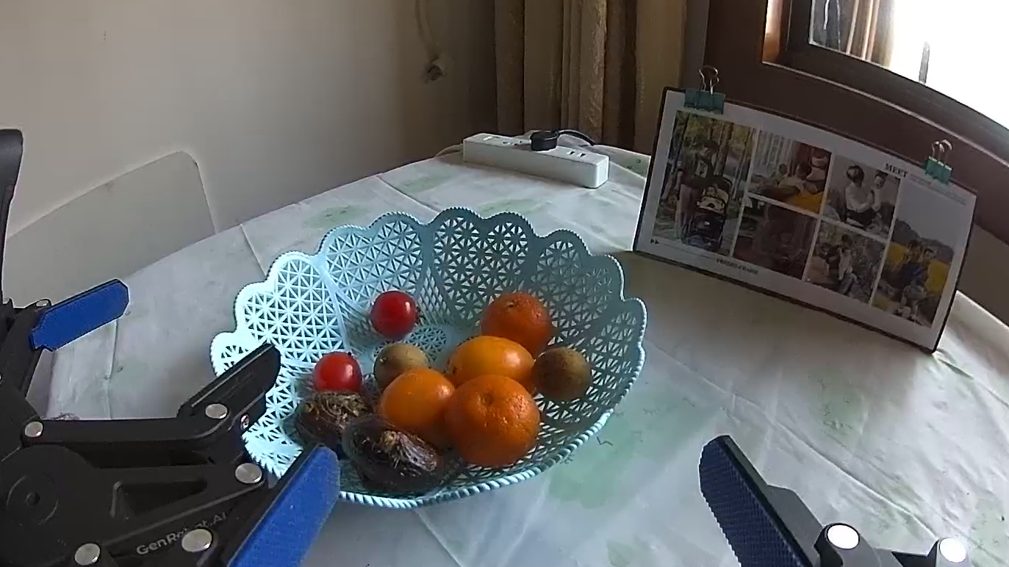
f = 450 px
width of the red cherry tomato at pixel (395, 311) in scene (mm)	29
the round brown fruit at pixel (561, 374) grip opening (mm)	27
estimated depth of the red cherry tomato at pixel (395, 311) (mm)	262
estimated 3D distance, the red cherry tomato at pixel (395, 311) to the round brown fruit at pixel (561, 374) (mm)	115
